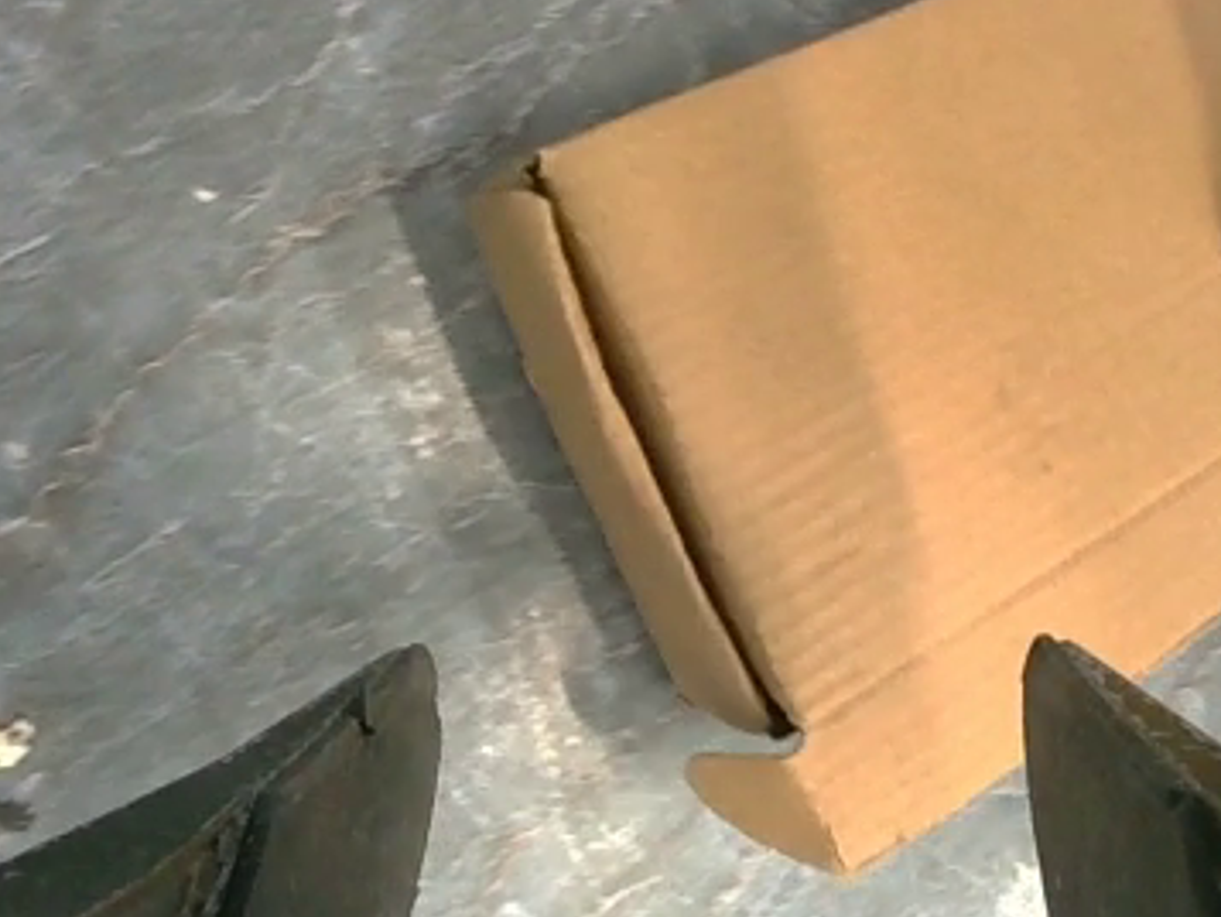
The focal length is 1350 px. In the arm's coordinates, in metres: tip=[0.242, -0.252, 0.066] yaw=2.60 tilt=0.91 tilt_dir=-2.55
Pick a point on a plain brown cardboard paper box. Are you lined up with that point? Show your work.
Plain brown cardboard paper box: at (911, 367)
Where the gripper would land if lowered vertically: (541, 616)
Offset right in the image ≈ 0.041 m
Offset up in the image ≈ 0.036 m
Image right, in the arm's axes = (cos(yaw), sin(yaw)) = (cos(2.60), sin(2.60)) = (-0.857, 0.516)
Image up, in the arm's axes = (-sin(yaw), cos(yaw)) = (-0.516, -0.857)
Move = offset right × image right + offset up × image up = 0.041 × (-0.857, 0.516) + 0.036 × (-0.516, -0.857) = (-0.054, -0.010) m
New position = tip + move = (0.242, -0.252) + (-0.054, -0.010) = (0.188, -0.262) m
Length of the move = √((-0.054)² + (-0.010)²) = 0.055 m
Lined up (within 0.02 m)? 0.055 ≥ 0.02, so no
